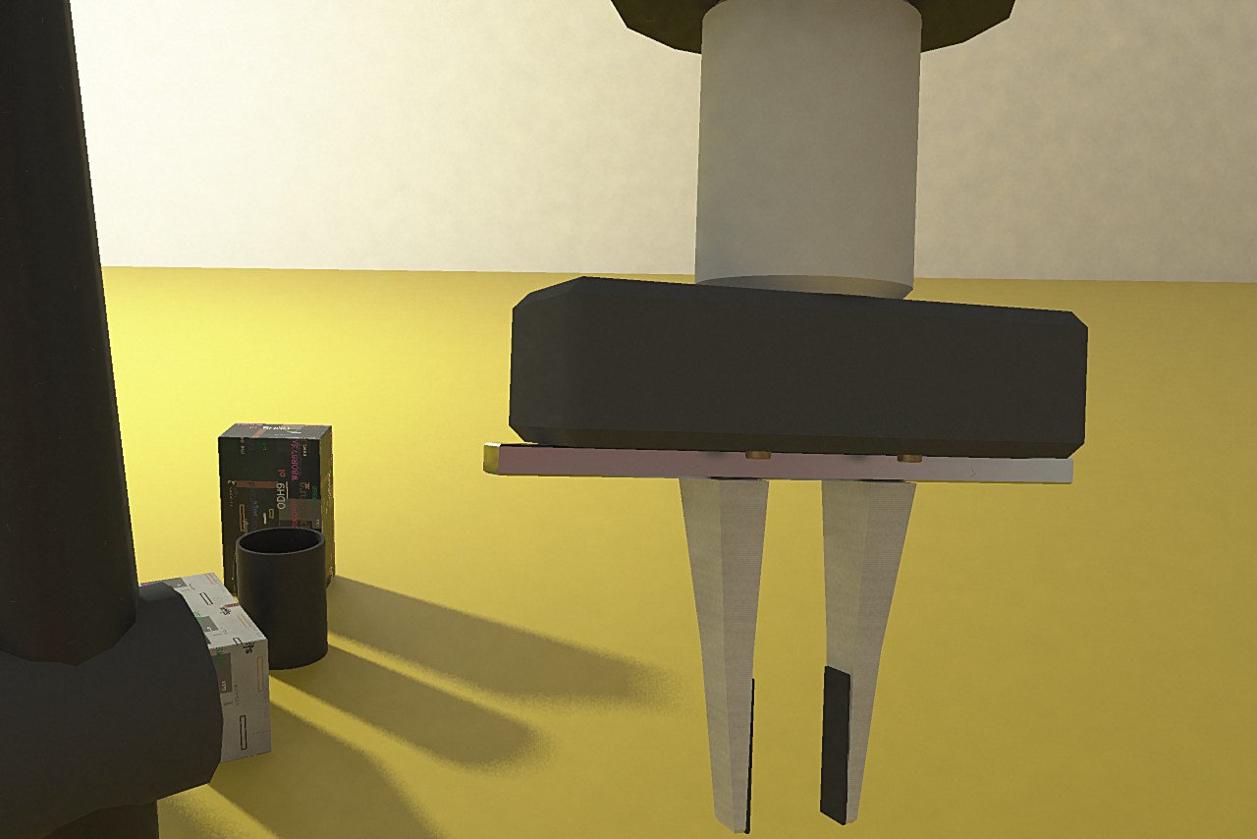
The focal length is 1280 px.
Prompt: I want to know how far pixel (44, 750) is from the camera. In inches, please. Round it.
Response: Somewhere near 23 inches.

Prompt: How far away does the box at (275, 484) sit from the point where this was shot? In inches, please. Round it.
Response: Looks like 51 inches.

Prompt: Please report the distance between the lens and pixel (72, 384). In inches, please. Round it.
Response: Looks like 23 inches.

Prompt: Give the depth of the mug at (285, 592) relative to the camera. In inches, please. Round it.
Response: Somewhere near 45 inches.

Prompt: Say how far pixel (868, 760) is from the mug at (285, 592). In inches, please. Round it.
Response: I'd say 21 inches.

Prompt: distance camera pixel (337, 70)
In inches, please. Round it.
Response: Maybe 155 inches.

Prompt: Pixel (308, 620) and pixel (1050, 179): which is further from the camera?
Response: Pixel (1050, 179), by depth.

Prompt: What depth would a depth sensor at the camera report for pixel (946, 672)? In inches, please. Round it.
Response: The depth is 47 inches.

